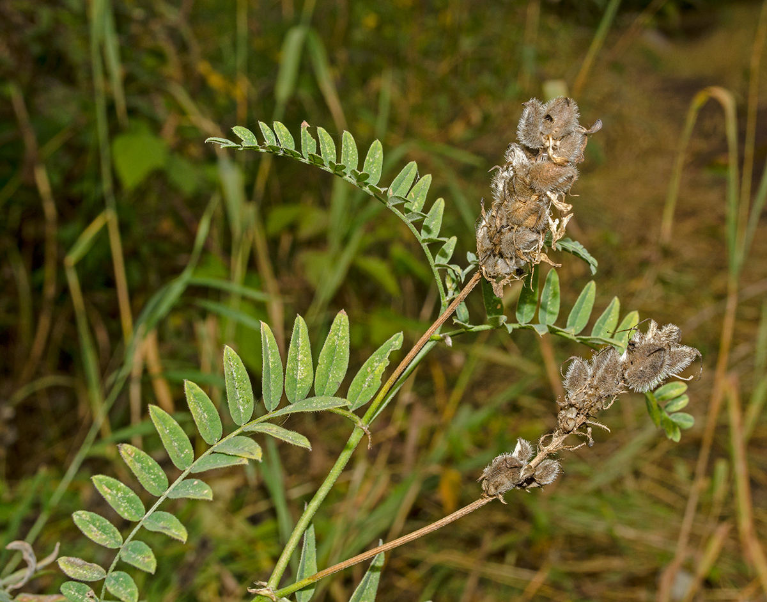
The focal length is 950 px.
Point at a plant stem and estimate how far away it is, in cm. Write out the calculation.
Position in the image: (359, 437)
Opposite edges: (267, 585), (476, 272)
Span in the image = sqrt((476 - 267)^2 + (585 - 272)^2) = 376 px
Real span ≈ 9.1 cm
Distance from the camera = focal length * real span / span in the image = 950 * 9.1 / 376 = 23.0 cm
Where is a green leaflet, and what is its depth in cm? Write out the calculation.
Position in the image: (298, 363)
Opposite edges: (296, 401), (300, 317)
Span in the image = sqrt((300 - 296)^2 + (401 - 317)^2) = 84 px
Real span ≈ 2.2 cm
Distance from the camera = focal length * real span / span in the image = 950 * 2.2 / 84 = 24.9 cm
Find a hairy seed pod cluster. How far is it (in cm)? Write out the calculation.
Position in the image: (530, 191)
Opposite edges: (494, 291), (566, 99)
Span in the image = sqrt((566 - 494)^2 + (291 - 99)^2) = 205 px
Real span ≈ 5.0 cm
Distance from the camera = focal length * real span / span in the image = 950 * 5.0 / 205 = 23.2 cm
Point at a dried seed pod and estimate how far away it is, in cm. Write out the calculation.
Position in the image: (655, 357)
Opposite edges: (622, 378), (680, 337)
Span in the image = sqrt((680 - 622)^2 + (378 - 337)^2) = 71 px
Real span ≈ 1.7 cm
Distance from the camera = focal length * real span / span in the image = 950 * 1.7 / 71 = 22.7 cm
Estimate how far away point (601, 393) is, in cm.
23.2
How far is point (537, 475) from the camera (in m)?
0.228
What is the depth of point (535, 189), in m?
0.225
